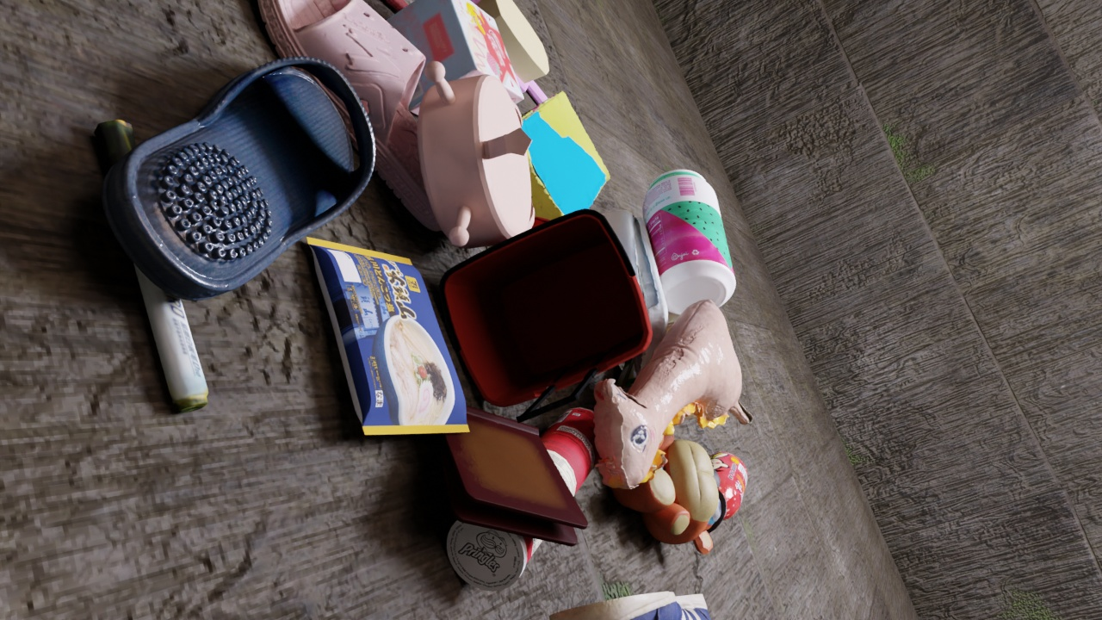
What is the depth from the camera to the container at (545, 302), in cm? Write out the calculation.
Edge pixels: (458, 355), (636, 274)
Actual size parallel to the image plane ≈ 14.7 cm
Size in the image = sqrt((636 - 458)^2 + (355 - 274)^2) = 196 px
Focal length ≈ 790 px
Depth = focal length * actual size / size in the image = 790 * 14.7 / 196 = 59.2 cm
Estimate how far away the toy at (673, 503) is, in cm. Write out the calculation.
Edge pixels: (673, 440), (707, 553)
Actual size parallel to the image plane ≈ 11.7 cm
Size in the image = sqrt((707 - 673)^2 + (553 - 440)^2) = 118 px
Depth = focal length * actual size / size in the image = 790 * 11.7 / 118 = 78.3 cm
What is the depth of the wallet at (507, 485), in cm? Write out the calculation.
Edge pixels: (438, 459), (594, 459)
Actual size parallel to the image plane ≈ 10.1 cm
Size in the image = 594 - 438 = 156 px
Depth = focal length * actual size / size in the image = 790 * 10.1 / 156 = 51.1 cm
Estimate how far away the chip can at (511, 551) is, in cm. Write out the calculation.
Edge pixels: (582, 407), (464, 582)
Actual size parallel to the image plane ≈ 15.5 cm
Size in the image = sqrt((582 - 464)^2 + (582 - 407)^2) = 211 px
Depth = focal length * actual size / size in the image = 790 * 15.5 / 211 = 58.0 cm
